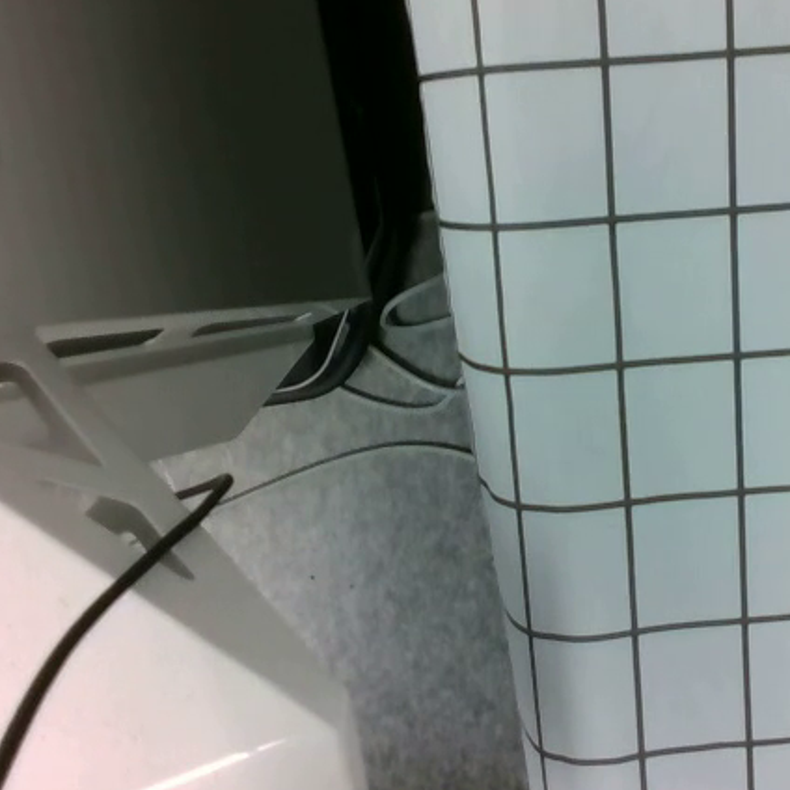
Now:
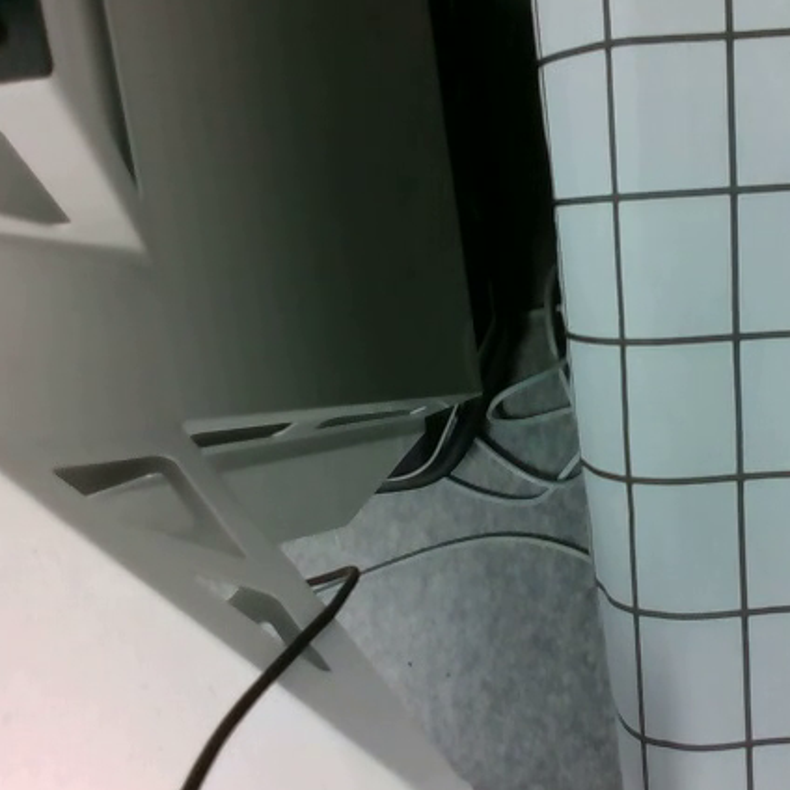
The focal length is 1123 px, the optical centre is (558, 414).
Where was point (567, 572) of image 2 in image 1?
[468, 479]
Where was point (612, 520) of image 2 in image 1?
[491, 414]
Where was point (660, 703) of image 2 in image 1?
[546, 597]
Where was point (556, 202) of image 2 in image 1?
[421, 79]
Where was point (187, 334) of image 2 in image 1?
[35, 233]
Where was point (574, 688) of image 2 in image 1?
[479, 593]
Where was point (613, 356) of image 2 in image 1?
[486, 243]
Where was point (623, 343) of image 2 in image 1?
[495, 229]
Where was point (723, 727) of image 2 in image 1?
[609, 618]
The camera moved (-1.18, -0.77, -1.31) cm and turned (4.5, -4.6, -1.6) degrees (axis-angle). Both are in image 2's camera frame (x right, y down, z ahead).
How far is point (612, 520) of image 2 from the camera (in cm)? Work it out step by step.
In image 1: (491, 414)
Lens distortion: small
With the camera's turn undone = (491, 414) rotated by (-4.5, 4.6, 1.6) degrees = (580, 502)
Parallax in x = 580 − 612 = -32 px
Pixels from centre = 580 − 558 = 22 px
Depth = (focal length × move right − pixels from centre × move ahead) / parallax = (1123 × (-1.18) − 22 × (-1.31)) / (-32) = (-1325.14 − (-28.82)) / (-32) = -1296.32 / (-32) = 40.5 cm
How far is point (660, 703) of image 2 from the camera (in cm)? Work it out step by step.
In image 1: (546, 597)
Lens distortion: small
With the camera's turn undone = (546, 597) rotated by (-4.5, 4.6, 1.6) degrees = (630, 690)
Parallax in x = 630 − 660 = -30 px
Pixels from centre = 630 − 558 = 72 px
Depth = (focal length × move right − pixels from centre × move ahead) / parallax = (1123 × (-1.18) − 72 × (-1.31)) / (-30) = (-1325.14 − (-94.32)) / (-30) = -1230.82 / (-30) = 41.0 cm
